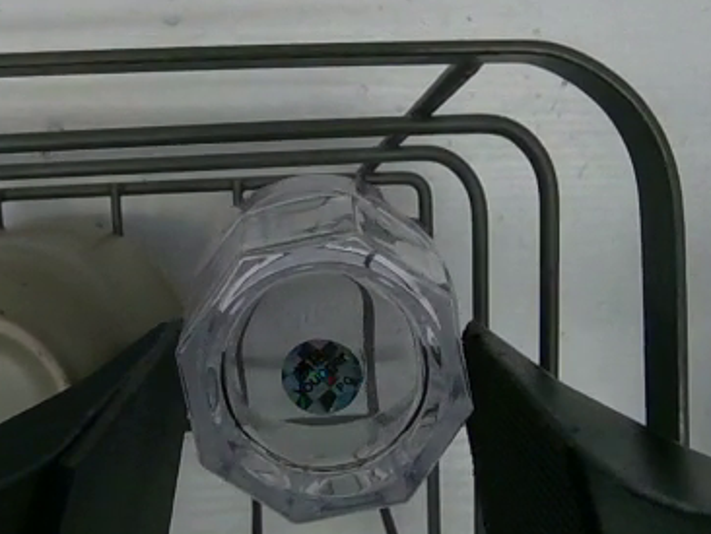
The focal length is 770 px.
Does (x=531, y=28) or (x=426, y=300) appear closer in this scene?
(x=426, y=300)

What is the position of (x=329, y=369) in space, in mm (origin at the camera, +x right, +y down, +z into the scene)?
(-4, 17, 129)

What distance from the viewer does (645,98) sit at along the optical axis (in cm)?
21.7

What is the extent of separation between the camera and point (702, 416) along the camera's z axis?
0.758ft

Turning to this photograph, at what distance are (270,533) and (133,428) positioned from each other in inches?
5.08

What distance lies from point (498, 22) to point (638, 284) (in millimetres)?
85

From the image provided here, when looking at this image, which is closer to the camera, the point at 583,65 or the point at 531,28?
the point at 583,65

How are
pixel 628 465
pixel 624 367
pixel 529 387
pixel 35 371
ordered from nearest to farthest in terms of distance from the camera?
pixel 628 465 < pixel 529 387 < pixel 35 371 < pixel 624 367

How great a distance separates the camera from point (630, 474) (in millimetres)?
82

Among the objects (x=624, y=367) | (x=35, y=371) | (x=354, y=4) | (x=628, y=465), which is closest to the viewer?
(x=628, y=465)

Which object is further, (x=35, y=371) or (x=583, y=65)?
(x=35, y=371)

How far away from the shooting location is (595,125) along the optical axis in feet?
0.709

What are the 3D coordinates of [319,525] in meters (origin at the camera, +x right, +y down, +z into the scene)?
(-0.011, 0.075, 0.224)

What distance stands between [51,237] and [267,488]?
2.90 inches

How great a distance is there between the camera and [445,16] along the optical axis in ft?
0.684

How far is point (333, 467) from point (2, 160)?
132 mm

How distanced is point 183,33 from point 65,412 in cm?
13.3

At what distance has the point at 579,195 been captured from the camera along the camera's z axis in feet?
0.716

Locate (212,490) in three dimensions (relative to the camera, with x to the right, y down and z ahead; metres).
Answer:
(-0.041, 0.064, 0.220)

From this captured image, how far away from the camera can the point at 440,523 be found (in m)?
0.227

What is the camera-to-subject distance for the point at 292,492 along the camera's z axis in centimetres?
12.9

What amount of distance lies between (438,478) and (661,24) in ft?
0.473

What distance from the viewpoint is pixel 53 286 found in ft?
0.462
